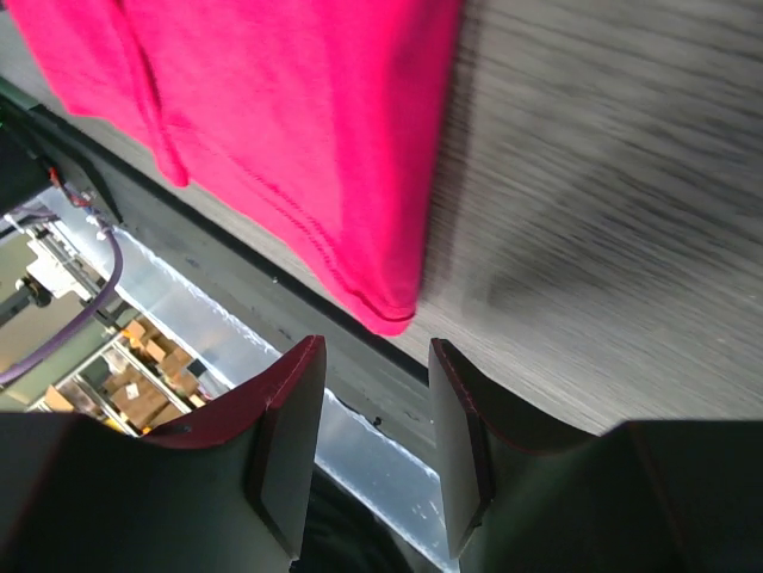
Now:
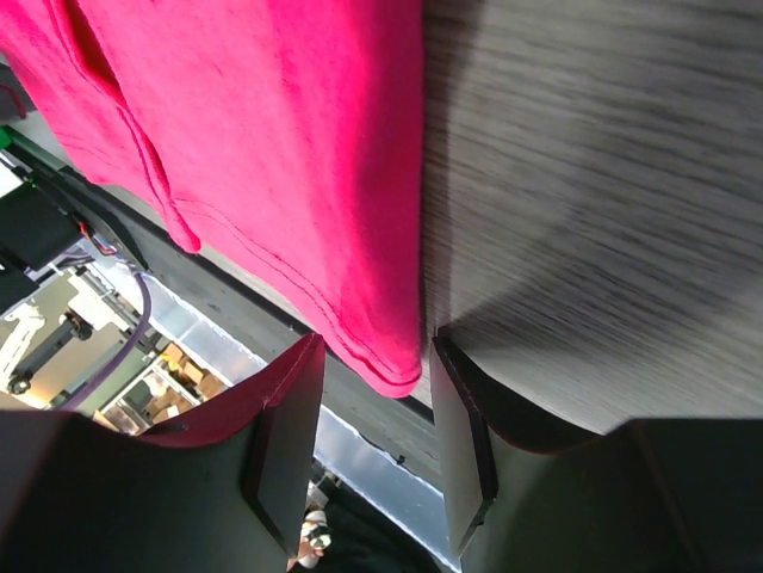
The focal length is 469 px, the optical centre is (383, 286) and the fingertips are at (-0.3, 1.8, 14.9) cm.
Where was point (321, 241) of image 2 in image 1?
[327, 164]
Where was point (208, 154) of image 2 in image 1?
[209, 67]
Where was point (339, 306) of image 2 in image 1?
[337, 238]
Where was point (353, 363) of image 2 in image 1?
[346, 299]
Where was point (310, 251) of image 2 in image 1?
[313, 177]
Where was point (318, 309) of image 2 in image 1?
[313, 244]
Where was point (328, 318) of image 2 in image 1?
[324, 252]
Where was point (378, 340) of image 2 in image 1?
[380, 268]
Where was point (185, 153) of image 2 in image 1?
[184, 68]
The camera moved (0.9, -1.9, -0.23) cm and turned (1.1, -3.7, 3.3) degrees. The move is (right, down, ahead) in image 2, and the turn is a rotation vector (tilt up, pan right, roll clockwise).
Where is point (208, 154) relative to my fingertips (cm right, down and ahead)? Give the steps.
Same point in image 1: (209, 67)
Lens distortion: small
With the camera's turn undone = (209, 67) rotated by (-1.1, 3.7, -3.3) degrees = (232, 92)
Shift in y = 92 - 154 = -62 px
Pixels from centre = 92 - 286 = -194 px
Depth = (focal length * move down - pixels from centre * move ahead) / shift = (469 * (-1.9) - (-194) * (-0.23)) / (-62) = (-891.1 - 44.62) / (-62) = -935.72 / (-62) = 15.1 cm
Right of the camera = (x - centre x) * depth / focal length = (208 - 383) * 15.1 / 469 = -5.6 cm
Down from the camera = (y - centre y) * depth / focal length = (154 - 286) * 15.1 / 469 = -4.2 cm
From the fingertips = (right, down, depth) - fingertips = (-5.6, -4.2, 15.1) - (-0.3, 1.8, 14.9) = (-5.3, -6.0, 0.2) cm
Would closing now pinch that exact spot? no
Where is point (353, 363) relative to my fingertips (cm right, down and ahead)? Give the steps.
Same point in image 1: (346, 299)
Lens distortion: small
With the camera's turn undone = (346, 299) rotated by (-1.1, 3.7, -3.3) degrees = (377, 309)
Shift in y = 309 - 363 = -54 px
Pixels from centre = 309 - 286 = 23 px
Depth = (focal length * move down - pixels from centre * move ahead) / shift = (469 * (-1.9) - 23 * (-0.23)) / (-54) = (-891.1 - (-5.29)) / (-54) = -885.81 / (-54) = 16.4 cm
Right of the camera = (x - centre x) * depth / focal length = (353 - 383) * 16.4 / 469 = -1.0 cm
Down from the camera = (y - centre y) * depth / focal length = (363 - 286) * 16.4 / 469 = 2.7 cm
From the fingertips = (right, down, depth) - fingertips = (-1.0, 2.7, 16.4) - (-0.3, 1.8, 14.9) = (-0.7, 0.9, 1.5) cm
Would closing now pinch that exact spot? maybe
